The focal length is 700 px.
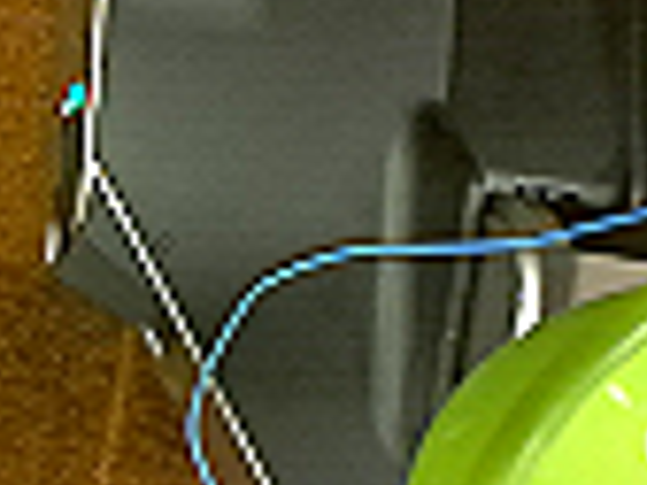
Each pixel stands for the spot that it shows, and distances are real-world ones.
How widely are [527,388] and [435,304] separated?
333 millimetres

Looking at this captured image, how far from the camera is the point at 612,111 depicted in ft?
1.840

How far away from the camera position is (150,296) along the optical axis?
0.414 m

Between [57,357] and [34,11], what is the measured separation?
1.105 feet

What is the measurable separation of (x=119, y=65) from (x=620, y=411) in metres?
0.339

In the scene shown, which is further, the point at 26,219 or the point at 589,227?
the point at 26,219

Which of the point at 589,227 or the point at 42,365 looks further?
the point at 42,365

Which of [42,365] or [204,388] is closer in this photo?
[204,388]

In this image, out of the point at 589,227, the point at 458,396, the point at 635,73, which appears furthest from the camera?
the point at 635,73

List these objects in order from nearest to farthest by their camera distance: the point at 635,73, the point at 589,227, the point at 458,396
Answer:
the point at 458,396, the point at 589,227, the point at 635,73

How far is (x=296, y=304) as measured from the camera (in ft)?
1.419

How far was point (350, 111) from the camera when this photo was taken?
0.447 metres

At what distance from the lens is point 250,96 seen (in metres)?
0.427

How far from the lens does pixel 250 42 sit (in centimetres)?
42.8

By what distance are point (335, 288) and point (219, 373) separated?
8.9 cm

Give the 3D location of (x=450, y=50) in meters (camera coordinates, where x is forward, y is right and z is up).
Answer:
(0.472, 0.082, 0.126)

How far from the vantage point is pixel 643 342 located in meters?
0.104

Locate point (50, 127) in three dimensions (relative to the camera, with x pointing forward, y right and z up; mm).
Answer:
(662, -264, 112)

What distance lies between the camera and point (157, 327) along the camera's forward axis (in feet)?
1.411

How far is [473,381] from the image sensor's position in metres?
0.138

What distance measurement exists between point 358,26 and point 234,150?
0.369 feet

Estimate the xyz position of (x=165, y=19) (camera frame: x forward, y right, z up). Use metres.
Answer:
(0.412, -0.094, 0.131)

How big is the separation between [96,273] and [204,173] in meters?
0.094
